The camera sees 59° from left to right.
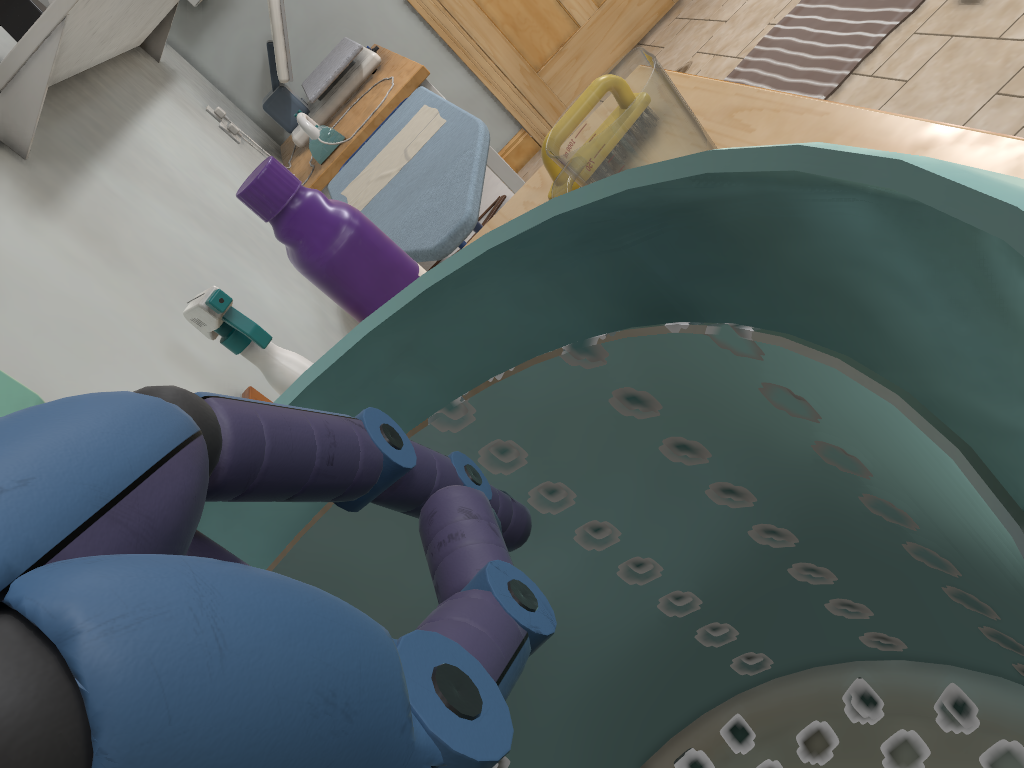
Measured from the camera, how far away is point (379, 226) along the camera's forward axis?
180.3 centimetres

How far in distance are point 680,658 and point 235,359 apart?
1124 millimetres

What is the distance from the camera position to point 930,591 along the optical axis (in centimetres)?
24.6

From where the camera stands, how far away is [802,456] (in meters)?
0.217

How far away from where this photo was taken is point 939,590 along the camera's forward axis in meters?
0.242

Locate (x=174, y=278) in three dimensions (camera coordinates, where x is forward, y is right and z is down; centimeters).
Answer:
(140.9, -52.7, -16.5)

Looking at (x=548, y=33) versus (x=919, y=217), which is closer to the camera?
(x=919, y=217)

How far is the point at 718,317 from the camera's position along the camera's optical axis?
0.790 ft

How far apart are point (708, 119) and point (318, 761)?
93.9cm

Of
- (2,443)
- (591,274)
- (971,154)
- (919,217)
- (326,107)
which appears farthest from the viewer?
(326,107)

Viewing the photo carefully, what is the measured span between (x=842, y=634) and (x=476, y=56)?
3.995 metres

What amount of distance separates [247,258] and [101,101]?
1.638 ft

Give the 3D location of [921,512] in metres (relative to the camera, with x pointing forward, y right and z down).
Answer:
(0.200, 0.091, 0.028)

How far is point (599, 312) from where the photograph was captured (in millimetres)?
258

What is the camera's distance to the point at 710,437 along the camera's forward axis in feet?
0.767

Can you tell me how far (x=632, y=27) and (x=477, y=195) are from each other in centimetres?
295.7

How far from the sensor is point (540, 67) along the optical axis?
13.423 feet

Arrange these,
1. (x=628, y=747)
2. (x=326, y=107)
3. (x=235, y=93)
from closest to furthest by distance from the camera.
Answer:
(x=628, y=747)
(x=326, y=107)
(x=235, y=93)

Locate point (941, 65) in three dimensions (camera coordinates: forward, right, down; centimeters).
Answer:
(237.7, 113.3, -84.0)

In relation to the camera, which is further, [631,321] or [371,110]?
[371,110]

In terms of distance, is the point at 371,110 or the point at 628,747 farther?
the point at 371,110

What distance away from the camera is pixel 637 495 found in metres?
0.269

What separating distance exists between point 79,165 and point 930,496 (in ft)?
5.157
